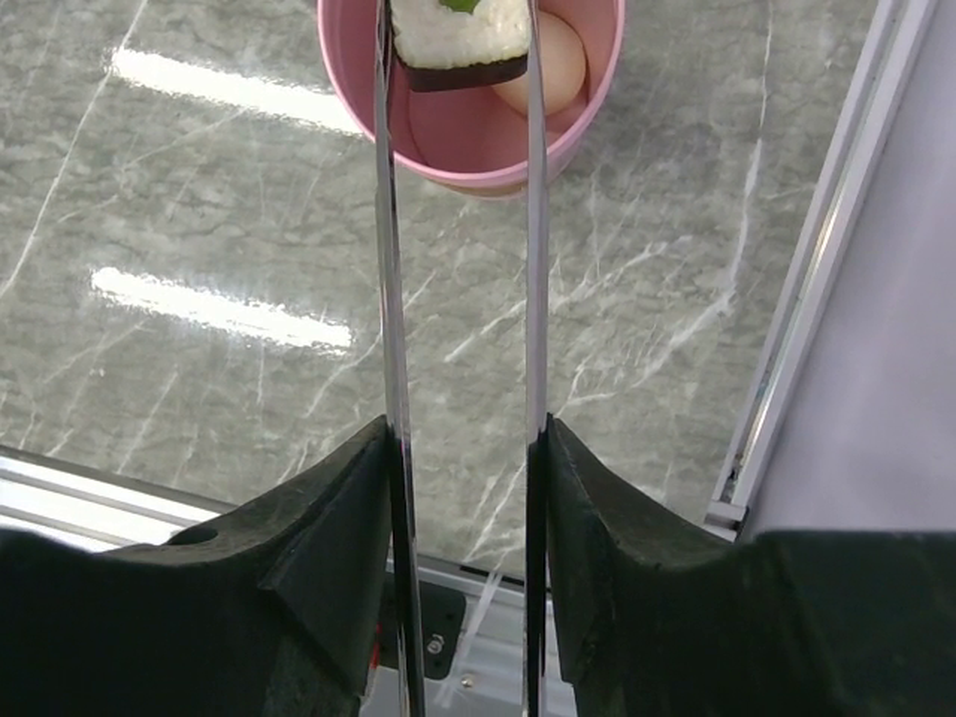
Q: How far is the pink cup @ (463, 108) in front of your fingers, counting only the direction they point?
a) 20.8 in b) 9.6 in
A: b)
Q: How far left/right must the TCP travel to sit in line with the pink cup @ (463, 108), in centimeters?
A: left 1.1 cm
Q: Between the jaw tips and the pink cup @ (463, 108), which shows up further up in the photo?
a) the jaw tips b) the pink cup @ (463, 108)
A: b)
